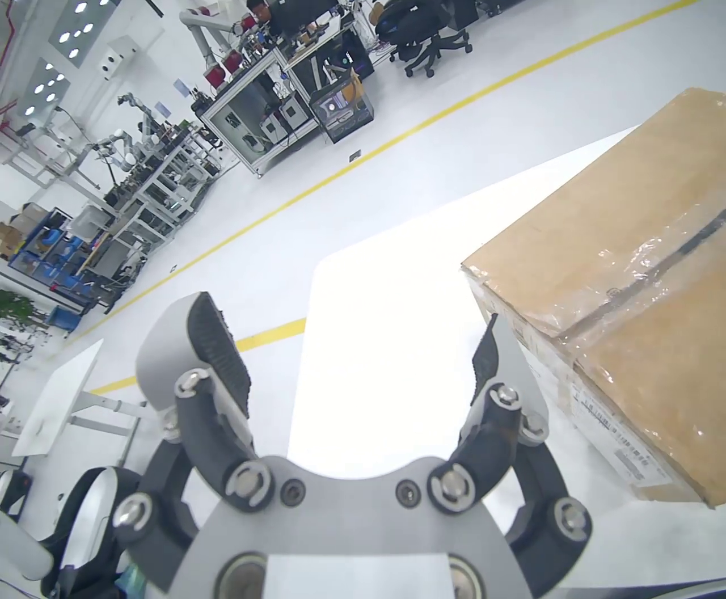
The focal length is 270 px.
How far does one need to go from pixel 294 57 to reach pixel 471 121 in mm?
1901

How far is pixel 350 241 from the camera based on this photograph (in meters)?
1.72

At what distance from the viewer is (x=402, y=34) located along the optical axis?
2379mm

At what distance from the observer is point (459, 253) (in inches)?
19.24

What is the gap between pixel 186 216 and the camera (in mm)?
4417

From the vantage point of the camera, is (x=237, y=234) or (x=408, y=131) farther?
(x=237, y=234)

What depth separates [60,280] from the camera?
166.86 inches

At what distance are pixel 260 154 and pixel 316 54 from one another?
1222mm

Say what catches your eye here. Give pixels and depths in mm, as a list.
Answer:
- box (623,254): 204 mm

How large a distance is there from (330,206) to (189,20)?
2.63 metres

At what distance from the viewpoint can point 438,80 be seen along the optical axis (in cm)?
226.8

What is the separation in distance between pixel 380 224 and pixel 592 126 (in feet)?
3.81

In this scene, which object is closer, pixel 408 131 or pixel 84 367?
pixel 84 367

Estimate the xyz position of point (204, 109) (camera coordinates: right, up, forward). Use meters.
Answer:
(-1.689, 2.196, 2.945)

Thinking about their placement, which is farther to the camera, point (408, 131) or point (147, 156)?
point (147, 156)

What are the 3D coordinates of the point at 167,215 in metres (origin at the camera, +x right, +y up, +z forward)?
(-2.955, 1.385, 4.184)

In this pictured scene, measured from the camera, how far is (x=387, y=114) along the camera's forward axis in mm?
2426

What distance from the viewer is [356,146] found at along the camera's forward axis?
2403 millimetres
